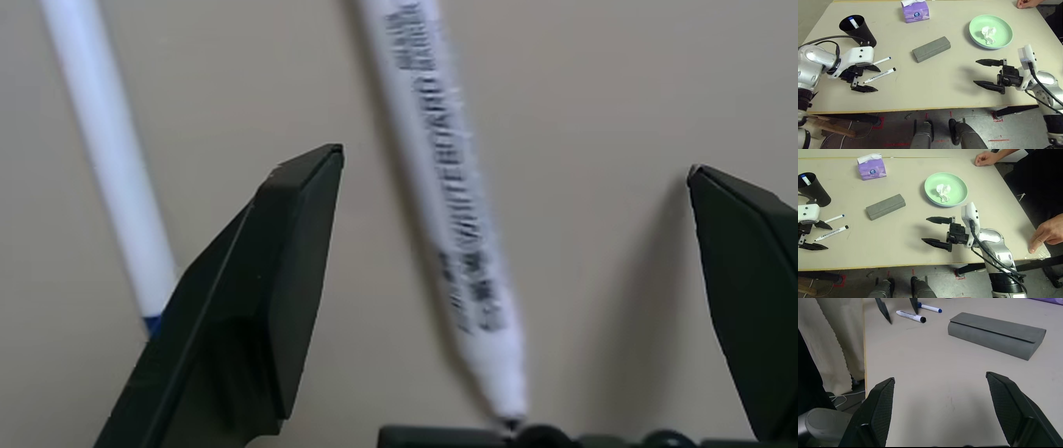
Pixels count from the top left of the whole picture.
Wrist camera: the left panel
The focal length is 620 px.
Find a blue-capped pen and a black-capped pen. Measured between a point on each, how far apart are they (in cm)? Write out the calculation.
Blue-capped pen: pixel (105, 142), depth ~ 14.1 cm
Black-capped pen: pixel (421, 125), depth ~ 13.8 cm
Offset across the image ~ 7.2 cm
Depth offset = 14.1 - 13.8 = 0.3 cm
Straight-line distance = sqrt(offset across the image**2 + depth offset**2) = sqrt(7.2**2 + 0.3**2) = 7.2 cm
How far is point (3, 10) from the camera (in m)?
0.139
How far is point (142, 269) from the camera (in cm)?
14.8
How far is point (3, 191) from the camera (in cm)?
14.4
